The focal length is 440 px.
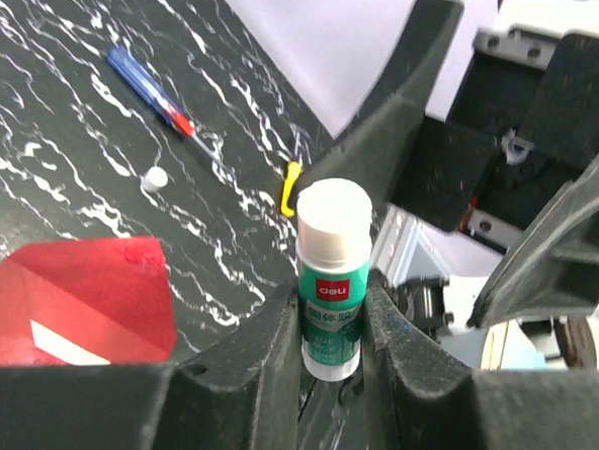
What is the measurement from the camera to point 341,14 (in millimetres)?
660

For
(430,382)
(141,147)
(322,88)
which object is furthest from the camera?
(322,88)

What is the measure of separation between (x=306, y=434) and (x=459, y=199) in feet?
1.370

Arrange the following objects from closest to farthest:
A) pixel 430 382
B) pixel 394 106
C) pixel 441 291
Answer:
1. pixel 430 382
2. pixel 394 106
3. pixel 441 291

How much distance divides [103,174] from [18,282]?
13.3 centimetres

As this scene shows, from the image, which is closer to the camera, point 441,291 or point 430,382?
point 430,382

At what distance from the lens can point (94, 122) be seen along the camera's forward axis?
47.4 centimetres

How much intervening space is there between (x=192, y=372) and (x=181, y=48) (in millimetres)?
594

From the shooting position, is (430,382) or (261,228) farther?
(261,228)

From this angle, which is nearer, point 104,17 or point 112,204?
point 112,204

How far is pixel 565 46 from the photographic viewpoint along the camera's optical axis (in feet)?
0.556

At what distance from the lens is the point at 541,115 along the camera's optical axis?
17.6cm

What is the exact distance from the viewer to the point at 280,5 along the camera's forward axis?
689mm

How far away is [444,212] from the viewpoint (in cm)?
20.7

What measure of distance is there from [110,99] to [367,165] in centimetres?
40.3

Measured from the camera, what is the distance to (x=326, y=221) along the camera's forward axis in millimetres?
99

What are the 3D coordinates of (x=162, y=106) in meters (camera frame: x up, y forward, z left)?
(0.136, 0.521, 0.156)

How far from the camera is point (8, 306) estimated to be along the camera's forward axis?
1.205 ft

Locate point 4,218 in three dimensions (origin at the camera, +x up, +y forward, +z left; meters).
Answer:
(0.005, 0.391, 0.248)

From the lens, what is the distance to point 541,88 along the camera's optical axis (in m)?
0.176

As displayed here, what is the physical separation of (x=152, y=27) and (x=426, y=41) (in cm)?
47.9

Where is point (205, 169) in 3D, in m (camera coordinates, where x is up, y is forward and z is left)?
(0.068, 0.552, 0.113)

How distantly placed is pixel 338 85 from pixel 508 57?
560mm
